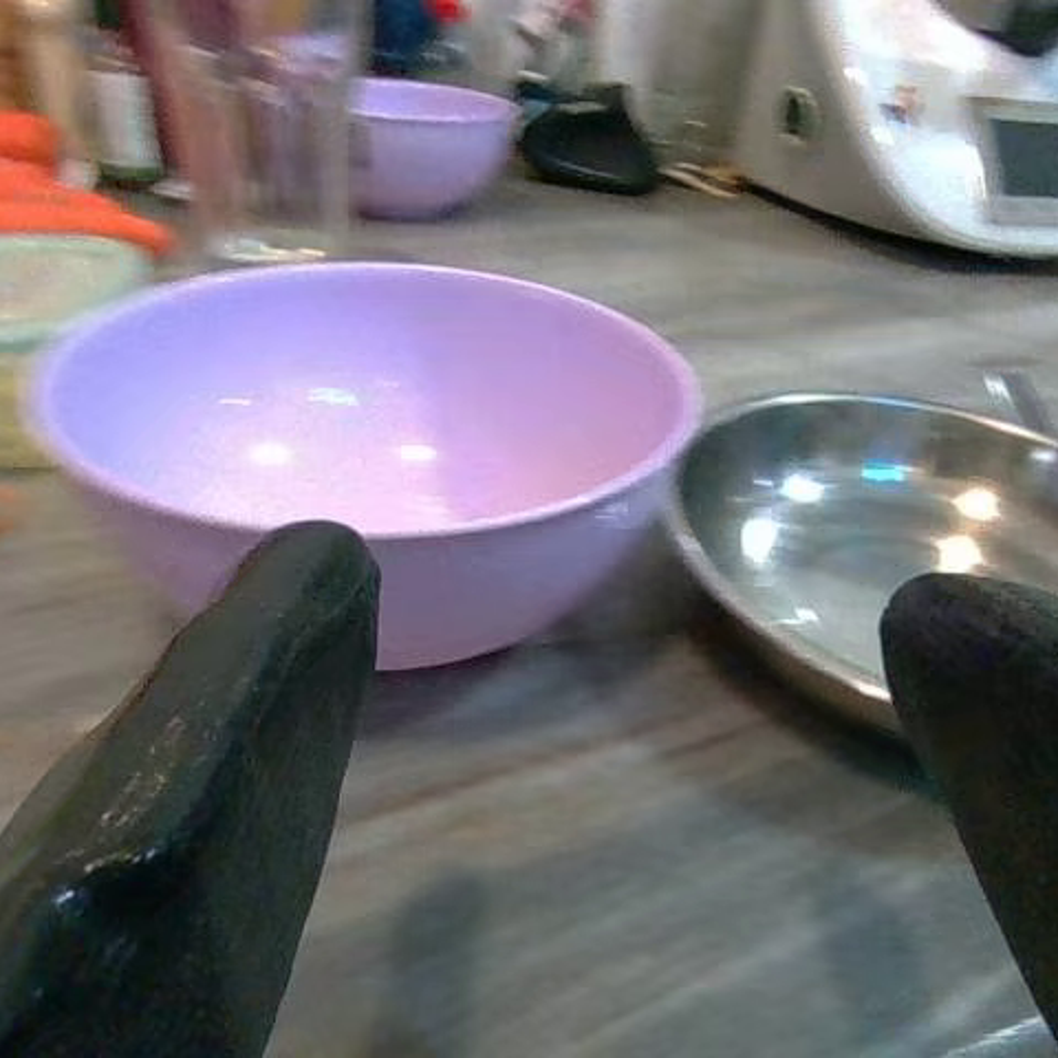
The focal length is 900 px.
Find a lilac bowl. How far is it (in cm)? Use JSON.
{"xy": [360, 430], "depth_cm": 24.5}
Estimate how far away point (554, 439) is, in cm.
24.1
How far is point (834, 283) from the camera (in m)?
0.504
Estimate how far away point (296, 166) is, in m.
0.348
